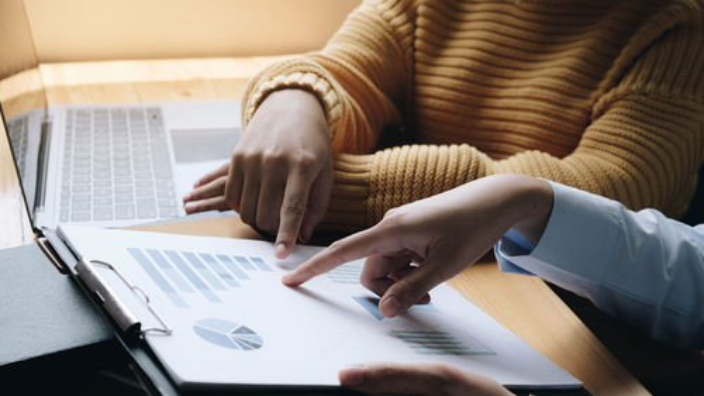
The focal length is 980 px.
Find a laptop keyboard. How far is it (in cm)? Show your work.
Position in the image: (116, 166)
Edge pixels: (110, 107), (123, 219)
Span in pixels = √((123 − 110)² + (219 − 107)²) = 113 px
Actual span ≈ 9.9 cm
Depth = focal length × actual span / span in pixels = 980 × 9.9 / 113 = 85.9 cm
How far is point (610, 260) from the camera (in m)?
0.680
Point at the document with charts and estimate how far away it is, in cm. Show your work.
Position in the image: (292, 323)
Edge pixels: (59, 230), (579, 382)
Span in pixels = √((579 − 59)² + (382 − 230)²) = 542 px
Actual span ≈ 33.0 cm
Depth = focal length × actual span / span in pixels = 980 × 33.0 / 542 = 59.7 cm
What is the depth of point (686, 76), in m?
0.791
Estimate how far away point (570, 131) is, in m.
0.848
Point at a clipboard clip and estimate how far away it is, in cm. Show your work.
Position in the image: (116, 302)
Edge pixels: (78, 262), (169, 334)
Span in pixels = √((169 − 78)² + (334 − 262)²) = 116 px
Actual span ≈ 6.7 cm
Depth = focal length × actual span / span in pixels = 980 × 6.7 / 116 = 56.6 cm
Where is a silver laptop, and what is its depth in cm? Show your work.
Position in the image: (120, 158)
Edge pixels: (21, 175), (238, 135)
Span in pixels = √((238 − 21)² + (175 − 135)²) = 221 px
Actual span ≈ 19.8 cm
Depth = focal length × actual span / span in pixels = 980 × 19.8 / 221 = 87.8 cm
